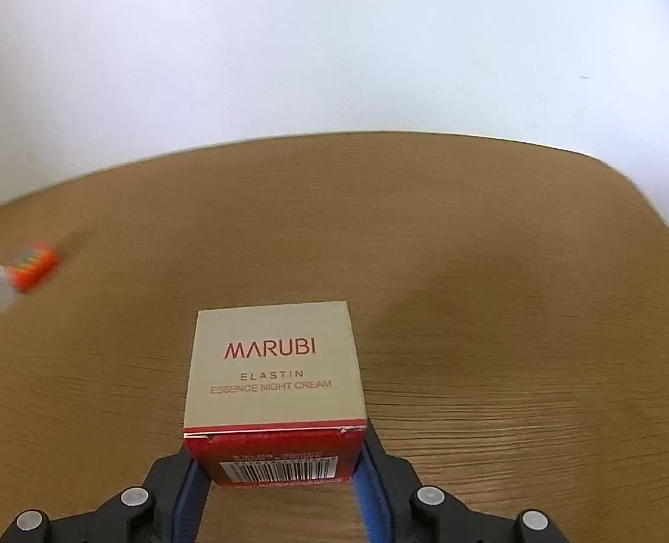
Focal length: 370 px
Which is further into the scene, point (451, 134) or the table located at (492, 298)? If something is missing from the image, reply "missing".
point (451, 134)
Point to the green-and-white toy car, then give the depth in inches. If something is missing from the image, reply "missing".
missing
Camera-to-point (224, 236) range? [inches] A rough figure will do. Leave out the unit.
9
Point to a cream box. If something is missing from the image, reply "missing".
(276, 373)
Please determine whether point (69, 255) is closer to the camera than point (460, 398). Write 1 for yes and 0 for no.
0
